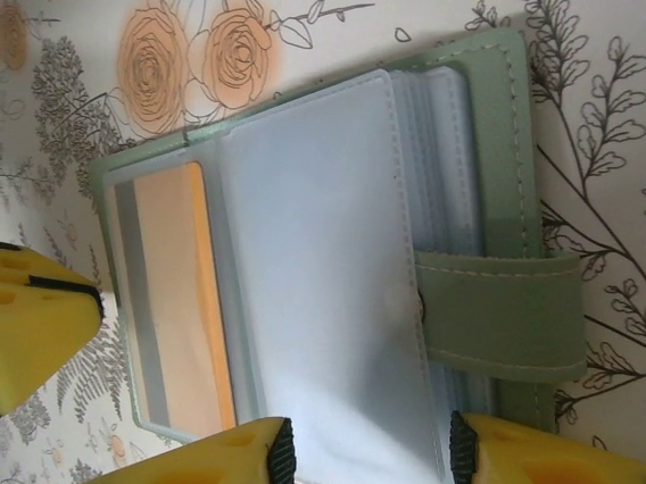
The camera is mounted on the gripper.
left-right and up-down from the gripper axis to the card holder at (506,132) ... Right 24 mm / up 60 mm
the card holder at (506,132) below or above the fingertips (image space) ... Above
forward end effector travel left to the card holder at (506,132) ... 13 mm
